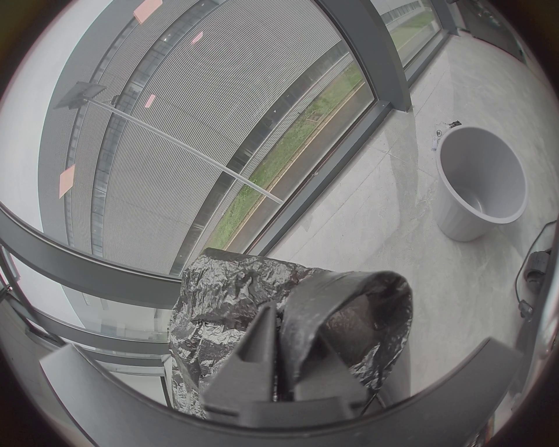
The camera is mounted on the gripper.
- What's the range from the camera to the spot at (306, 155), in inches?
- 24.3 inches
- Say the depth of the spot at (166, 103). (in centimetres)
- 29.8 centimetres
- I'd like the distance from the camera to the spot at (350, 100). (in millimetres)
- 529 millimetres
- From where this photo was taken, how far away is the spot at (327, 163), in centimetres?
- 63.8 centimetres
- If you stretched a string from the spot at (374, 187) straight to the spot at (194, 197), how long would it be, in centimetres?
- 69.7 centimetres
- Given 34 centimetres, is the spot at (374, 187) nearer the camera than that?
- No
